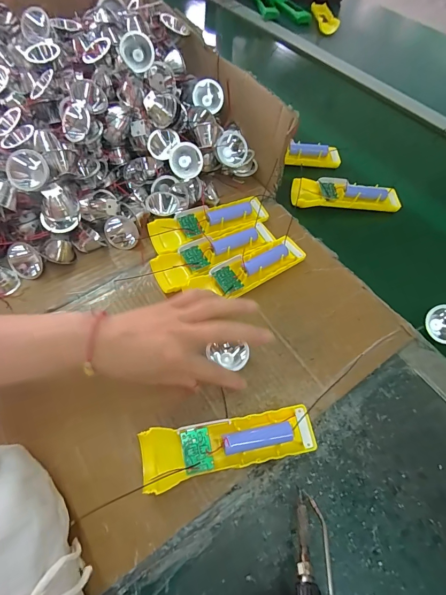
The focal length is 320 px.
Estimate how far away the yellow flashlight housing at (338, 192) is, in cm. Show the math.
Edge pixels: (290, 191), (398, 197)
Real size ≈ 16.3 cm
Apparent size = √((398 − 290)² + (197 − 191)²) = 108 px
Distance from the camera = focal length × real size ÷ apparent size = 320 × 16.3 ÷ 108 = 48.3 cm
